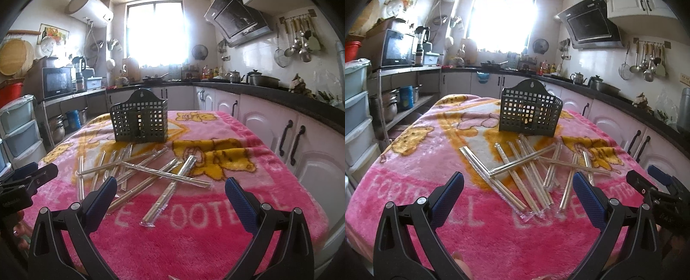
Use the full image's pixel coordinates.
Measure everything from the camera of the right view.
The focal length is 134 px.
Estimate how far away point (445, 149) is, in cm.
27.0
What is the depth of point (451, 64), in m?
1.705
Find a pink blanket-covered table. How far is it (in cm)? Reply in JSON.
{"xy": [409, 168], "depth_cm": 19.0}
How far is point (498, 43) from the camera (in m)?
1.892
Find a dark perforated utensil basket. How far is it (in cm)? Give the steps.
Pixel: (530, 112)
Edge pixels: (500, 101), (560, 112)
Apparent size = sqrt((560 - 500)^2 + (112 - 101)^2) = 61 px
Physical size ≈ 17.5 cm
Depth = focal length * physical size / apparent size = 134 * 17.5 / 61 = 38.4 cm
